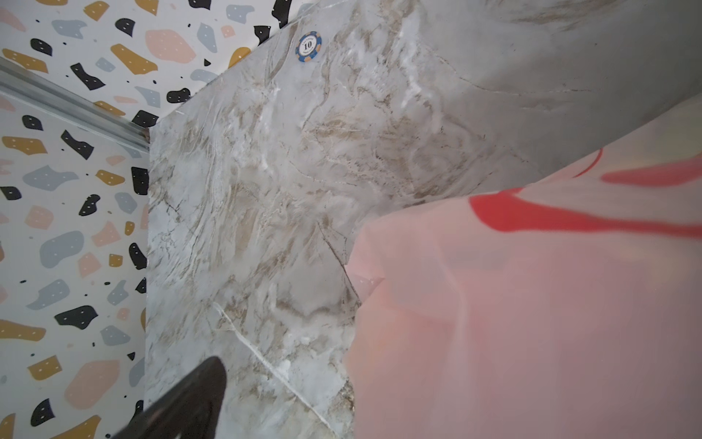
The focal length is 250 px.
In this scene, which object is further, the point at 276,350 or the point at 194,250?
the point at 194,250

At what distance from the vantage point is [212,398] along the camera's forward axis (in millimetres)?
84

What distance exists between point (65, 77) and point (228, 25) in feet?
0.88

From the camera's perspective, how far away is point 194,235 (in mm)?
365

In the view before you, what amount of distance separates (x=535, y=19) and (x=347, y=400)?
1.195ft

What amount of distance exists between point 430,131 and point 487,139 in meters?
0.05

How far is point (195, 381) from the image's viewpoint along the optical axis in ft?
0.26

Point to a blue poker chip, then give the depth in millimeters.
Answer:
[308,46], 330 millimeters

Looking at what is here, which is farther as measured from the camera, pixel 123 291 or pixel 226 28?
pixel 123 291

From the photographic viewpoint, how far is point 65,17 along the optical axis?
32.2cm

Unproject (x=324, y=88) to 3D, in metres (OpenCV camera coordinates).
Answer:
(-0.027, -0.167, 0.307)

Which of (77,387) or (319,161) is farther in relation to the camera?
(77,387)

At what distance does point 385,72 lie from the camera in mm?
274

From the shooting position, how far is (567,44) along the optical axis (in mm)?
204

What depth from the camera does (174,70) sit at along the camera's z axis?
16.26 inches

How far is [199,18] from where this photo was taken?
1.167 ft

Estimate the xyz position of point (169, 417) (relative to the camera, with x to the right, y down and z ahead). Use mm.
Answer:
(-48, 47, 66)

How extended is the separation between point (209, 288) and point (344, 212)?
0.22 meters
